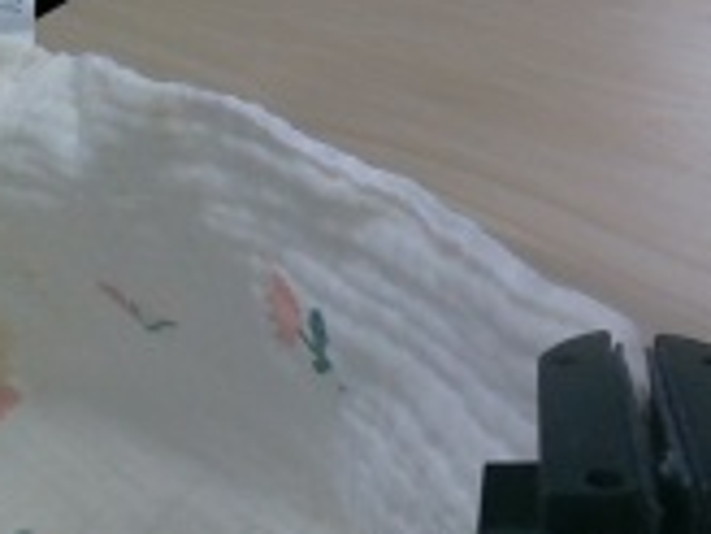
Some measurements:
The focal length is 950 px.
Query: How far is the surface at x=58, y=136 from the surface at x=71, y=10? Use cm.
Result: 39.7 centimeters
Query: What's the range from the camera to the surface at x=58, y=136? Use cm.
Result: 23.9 centimeters
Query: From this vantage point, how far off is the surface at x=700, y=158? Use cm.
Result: 29.6 centimeters
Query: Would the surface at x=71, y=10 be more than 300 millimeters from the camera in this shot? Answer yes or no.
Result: Yes
